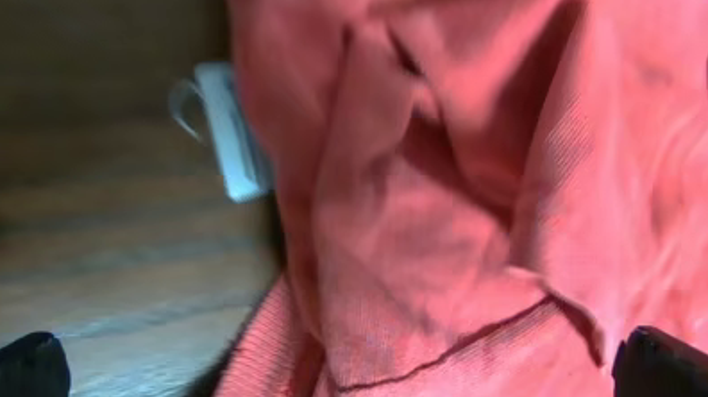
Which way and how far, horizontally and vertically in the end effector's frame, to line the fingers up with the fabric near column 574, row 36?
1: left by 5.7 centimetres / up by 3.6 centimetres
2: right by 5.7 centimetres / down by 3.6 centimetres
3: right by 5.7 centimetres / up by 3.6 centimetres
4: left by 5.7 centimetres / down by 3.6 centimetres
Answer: 3
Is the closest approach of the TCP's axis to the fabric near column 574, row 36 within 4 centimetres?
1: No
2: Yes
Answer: 1
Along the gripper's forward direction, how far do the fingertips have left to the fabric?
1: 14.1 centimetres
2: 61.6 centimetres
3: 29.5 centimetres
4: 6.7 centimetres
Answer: 4
